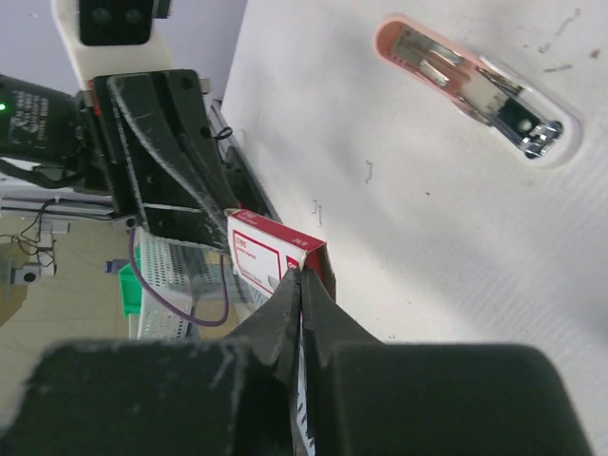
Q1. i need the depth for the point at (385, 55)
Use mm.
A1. 189 mm

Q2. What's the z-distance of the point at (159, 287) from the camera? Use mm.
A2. 735 mm

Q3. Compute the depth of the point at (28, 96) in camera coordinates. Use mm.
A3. 250 mm

